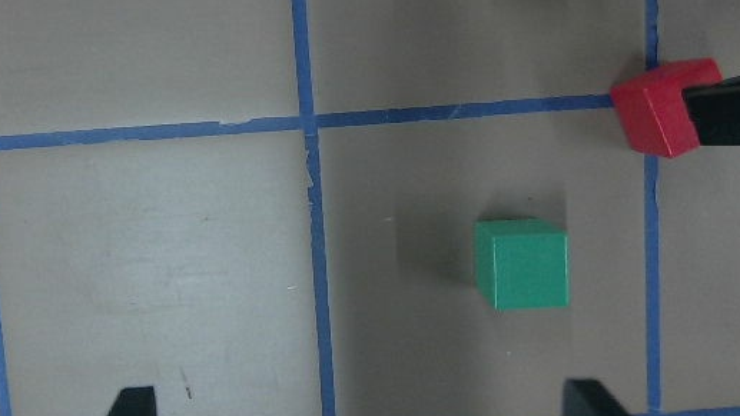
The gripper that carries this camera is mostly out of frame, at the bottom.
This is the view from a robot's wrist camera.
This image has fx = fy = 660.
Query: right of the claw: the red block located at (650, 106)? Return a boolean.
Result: true
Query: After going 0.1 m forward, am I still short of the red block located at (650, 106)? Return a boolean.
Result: true
